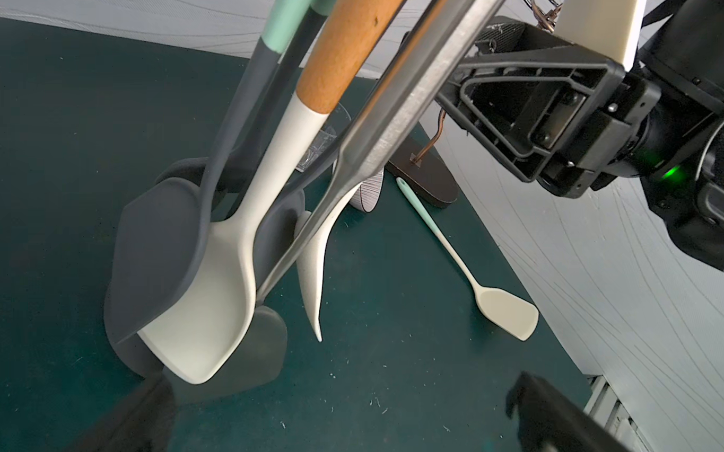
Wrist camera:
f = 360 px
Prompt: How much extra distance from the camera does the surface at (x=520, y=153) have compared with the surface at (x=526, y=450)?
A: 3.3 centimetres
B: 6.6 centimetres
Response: B

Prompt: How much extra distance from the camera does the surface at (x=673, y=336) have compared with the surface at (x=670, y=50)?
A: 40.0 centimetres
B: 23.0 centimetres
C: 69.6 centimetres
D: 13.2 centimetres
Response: A

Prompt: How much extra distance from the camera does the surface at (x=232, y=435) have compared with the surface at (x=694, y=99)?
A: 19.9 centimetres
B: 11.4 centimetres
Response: B

